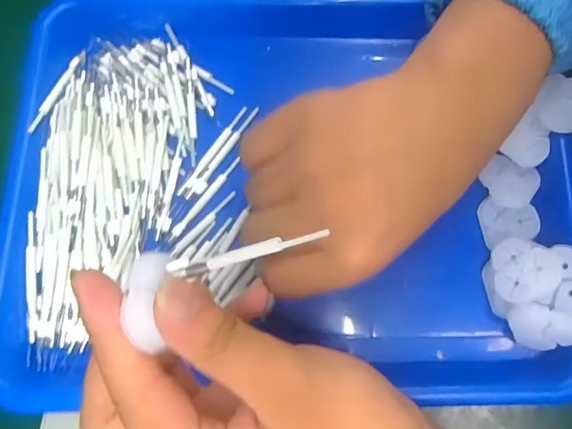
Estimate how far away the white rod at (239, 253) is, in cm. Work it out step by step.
Opposite edges: (165, 271), (329, 234)
Actual span ~ 6.2 cm
Apparent span = sqrt((329 - 165)**2 + (271 - 234)**2) = 168 px
Focal length ~ 460 px
Depth = focal length * actual span / apparent span = 460 * 6.2 / 168 = 17.0 cm
